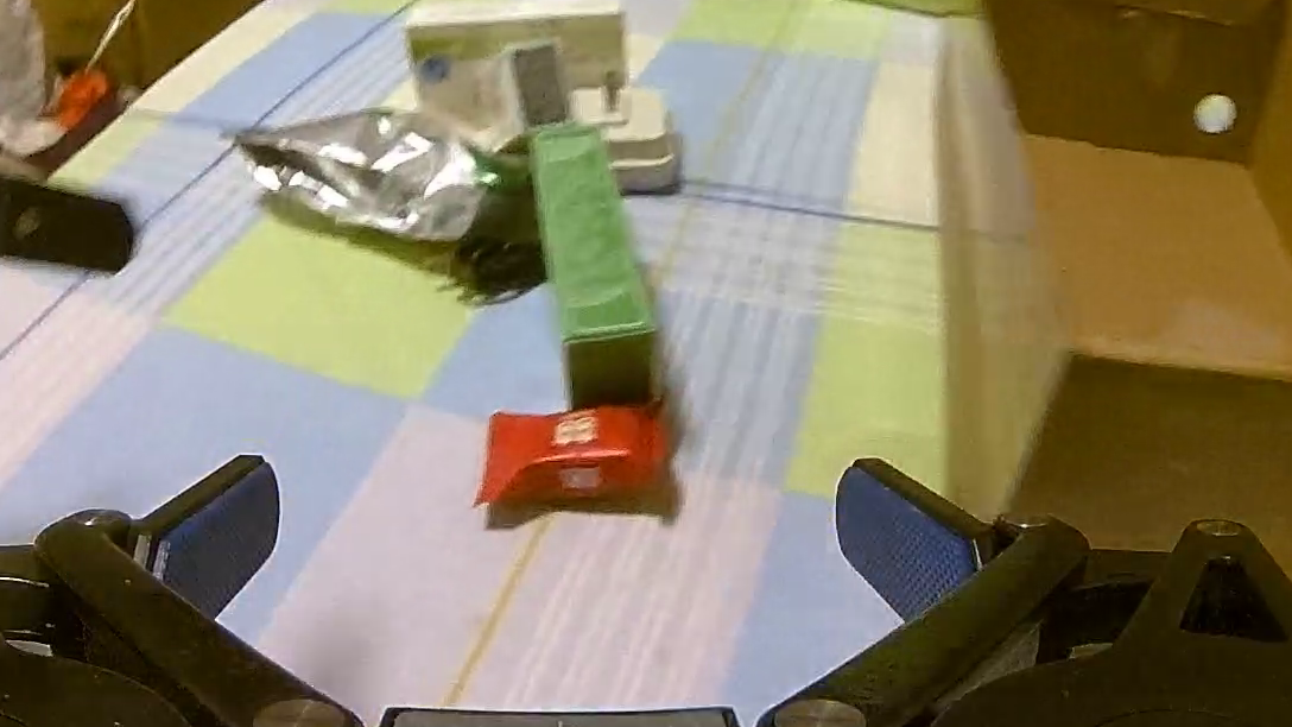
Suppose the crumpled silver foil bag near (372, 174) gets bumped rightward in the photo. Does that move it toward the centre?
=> Yes.
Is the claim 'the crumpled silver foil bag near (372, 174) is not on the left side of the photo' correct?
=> No.
